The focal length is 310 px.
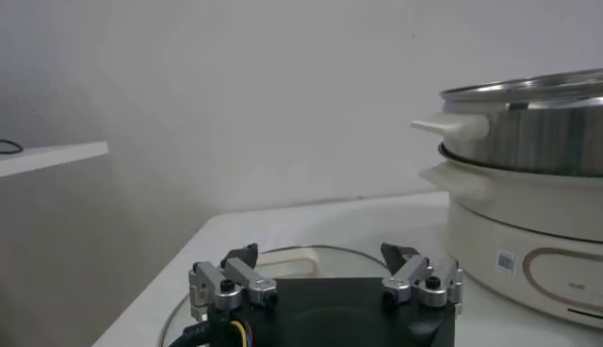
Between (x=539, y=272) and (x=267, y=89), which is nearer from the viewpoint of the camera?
(x=539, y=272)

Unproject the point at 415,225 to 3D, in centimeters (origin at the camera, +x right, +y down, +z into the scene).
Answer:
(19.1, 8.4, 53.0)

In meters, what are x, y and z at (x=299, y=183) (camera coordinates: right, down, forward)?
(-0.012, 0.016, 0.703)

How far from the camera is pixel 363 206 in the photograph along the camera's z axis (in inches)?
25.78

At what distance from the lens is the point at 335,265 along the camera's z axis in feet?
1.464

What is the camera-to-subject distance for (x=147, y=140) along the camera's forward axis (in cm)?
69.6

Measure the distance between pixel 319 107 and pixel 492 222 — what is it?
42.2cm

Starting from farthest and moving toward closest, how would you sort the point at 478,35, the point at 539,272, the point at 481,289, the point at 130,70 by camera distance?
the point at 130,70 > the point at 478,35 > the point at 481,289 > the point at 539,272

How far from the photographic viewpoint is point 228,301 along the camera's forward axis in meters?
0.147

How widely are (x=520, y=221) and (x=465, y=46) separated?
0.452 metres

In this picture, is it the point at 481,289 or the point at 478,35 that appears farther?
the point at 478,35

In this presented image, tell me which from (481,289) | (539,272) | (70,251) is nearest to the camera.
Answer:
(539,272)

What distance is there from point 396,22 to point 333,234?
43.0 centimetres

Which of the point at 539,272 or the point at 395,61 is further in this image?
the point at 395,61

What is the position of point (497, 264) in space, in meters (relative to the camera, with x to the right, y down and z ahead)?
(0.201, 0.092, 0.320)

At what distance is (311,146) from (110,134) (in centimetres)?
45.7

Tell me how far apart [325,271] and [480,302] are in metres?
0.191

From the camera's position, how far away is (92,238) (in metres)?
0.769

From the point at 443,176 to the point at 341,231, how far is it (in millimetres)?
247

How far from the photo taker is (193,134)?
2.254 ft

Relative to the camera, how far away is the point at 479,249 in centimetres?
34.2

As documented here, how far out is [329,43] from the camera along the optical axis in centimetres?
62.4

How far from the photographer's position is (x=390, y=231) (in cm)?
52.4
